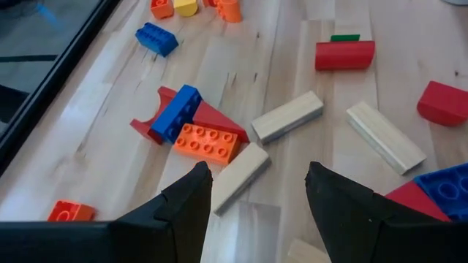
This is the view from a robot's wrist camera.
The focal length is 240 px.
Since the orange block at column 210, row 145 won't move, the red block at column 442, row 104 must go to the left in the image to meet it.
Along the image's vertical axis, the red block at column 442, row 104 is displaced from the orange block at column 210, row 145 in this direction: up.
